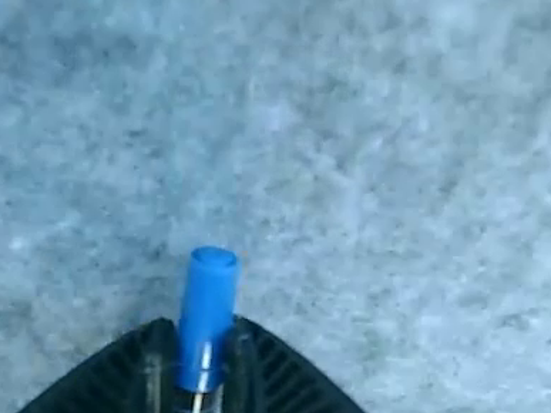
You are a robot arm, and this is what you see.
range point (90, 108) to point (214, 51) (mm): 24
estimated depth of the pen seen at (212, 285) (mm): 118
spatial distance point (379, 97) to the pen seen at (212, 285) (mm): 45
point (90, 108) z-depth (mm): 108
